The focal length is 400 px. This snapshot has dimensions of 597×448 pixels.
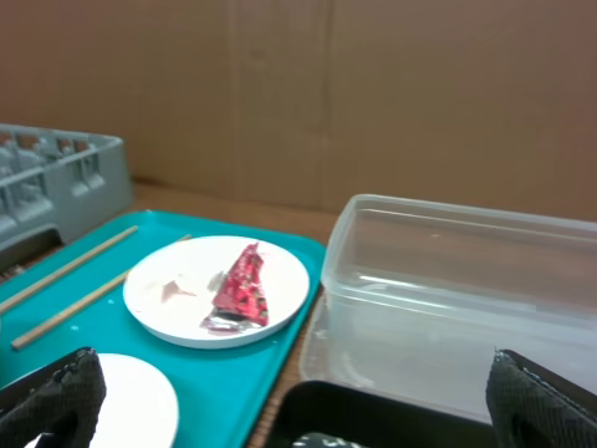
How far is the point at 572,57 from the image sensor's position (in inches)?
18.41

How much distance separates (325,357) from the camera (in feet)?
1.14

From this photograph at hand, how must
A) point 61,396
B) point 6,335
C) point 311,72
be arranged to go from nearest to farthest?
point 61,396 → point 6,335 → point 311,72

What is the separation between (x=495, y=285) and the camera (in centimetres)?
43.5

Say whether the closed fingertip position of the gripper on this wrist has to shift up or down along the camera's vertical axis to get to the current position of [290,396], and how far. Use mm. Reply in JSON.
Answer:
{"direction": "down", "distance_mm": 78}

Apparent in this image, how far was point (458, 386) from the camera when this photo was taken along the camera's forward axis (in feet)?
0.95

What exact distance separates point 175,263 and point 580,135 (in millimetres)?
511

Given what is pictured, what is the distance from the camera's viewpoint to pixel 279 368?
0.33m

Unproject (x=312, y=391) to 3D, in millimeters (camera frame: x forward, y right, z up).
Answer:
(270, 10, -112)

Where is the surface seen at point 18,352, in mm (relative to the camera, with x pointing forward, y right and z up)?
(338, -239, -110)

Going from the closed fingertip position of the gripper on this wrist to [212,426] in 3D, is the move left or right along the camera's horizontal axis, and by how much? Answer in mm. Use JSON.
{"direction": "left", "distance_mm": 60}

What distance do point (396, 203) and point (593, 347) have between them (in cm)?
20.6

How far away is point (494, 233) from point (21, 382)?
416 mm

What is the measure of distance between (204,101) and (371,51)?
263 mm

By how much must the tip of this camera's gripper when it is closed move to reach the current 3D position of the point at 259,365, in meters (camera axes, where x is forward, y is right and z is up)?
(0.243, -0.031, -0.084)

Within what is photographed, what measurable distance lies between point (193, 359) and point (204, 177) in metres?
0.40

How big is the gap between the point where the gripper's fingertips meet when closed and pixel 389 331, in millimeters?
215

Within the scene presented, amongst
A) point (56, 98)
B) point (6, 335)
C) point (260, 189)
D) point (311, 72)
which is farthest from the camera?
point (56, 98)

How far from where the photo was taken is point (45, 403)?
2.89 inches

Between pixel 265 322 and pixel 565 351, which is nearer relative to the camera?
pixel 565 351

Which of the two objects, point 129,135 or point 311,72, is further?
point 129,135

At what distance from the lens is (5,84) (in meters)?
0.74

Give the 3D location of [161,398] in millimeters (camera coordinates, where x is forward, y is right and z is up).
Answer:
(279, -96, -122)

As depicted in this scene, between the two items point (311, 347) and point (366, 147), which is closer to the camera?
point (311, 347)

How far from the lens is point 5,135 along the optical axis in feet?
2.20

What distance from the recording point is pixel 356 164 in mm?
598

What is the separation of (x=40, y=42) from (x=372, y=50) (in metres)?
0.56
